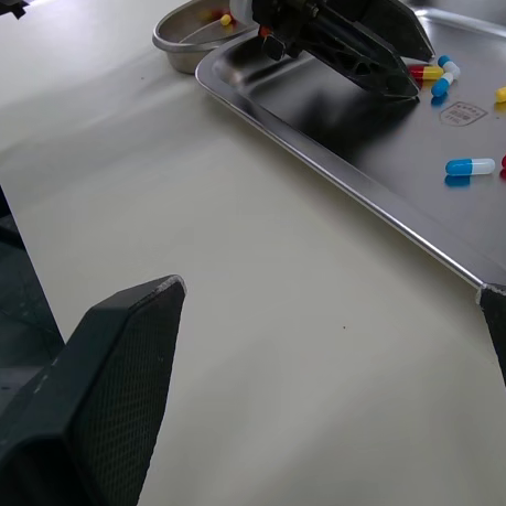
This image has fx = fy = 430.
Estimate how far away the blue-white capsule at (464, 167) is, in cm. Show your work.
Physical span: about 2.2 cm
Edges: (445, 167), (494, 167)
Apparent span = 494 - 445 = 49 px
Depth = focal length * physical span / apparent span = 430 * 2.2 / 49 = 19.3 cm
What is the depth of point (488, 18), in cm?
28.8
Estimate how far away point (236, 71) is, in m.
0.289
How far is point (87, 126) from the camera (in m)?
0.311
